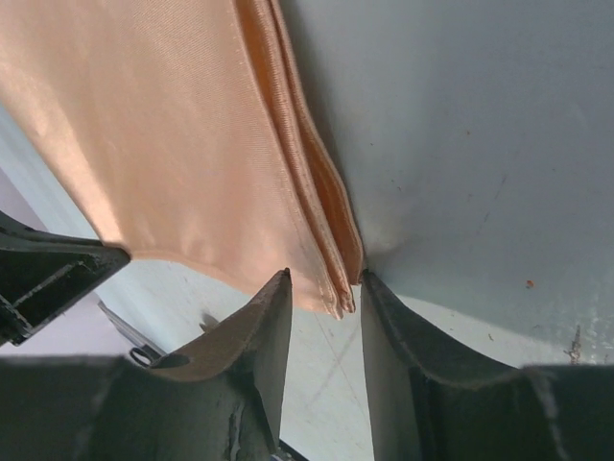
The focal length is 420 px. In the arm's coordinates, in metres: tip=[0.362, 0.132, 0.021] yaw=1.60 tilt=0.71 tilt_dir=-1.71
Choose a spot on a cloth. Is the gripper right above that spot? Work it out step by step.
Cloth: pixel (147, 88)
Spot straight below the gripper: (328, 275)
Gap right in the image ≈ -0.100 m
Gap up in the image ≈ 0.039 m
Image right, in the arm's axes = (cos(yaw), sin(yaw)) = (cos(1.60), sin(1.60)) = (-0.029, 1.000)
Image up, in the arm's axes = (-sin(yaw), cos(yaw)) = (-1.000, -0.029)
Move = gap right * image right + gap up * image up = -0.100 * (-0.029, 1.000) + 0.039 * (-1.000, -0.029) = (-0.036, -0.101) m
Target = tip + move = (0.362, 0.132) + (-0.036, -0.101) = (0.326, 0.031) m
Distance to move = sqrt((-0.036)^2 + (-0.101)^2) = 0.107 m
Lined up (within 0.02 m)? 0.107 >= 0.02, so no
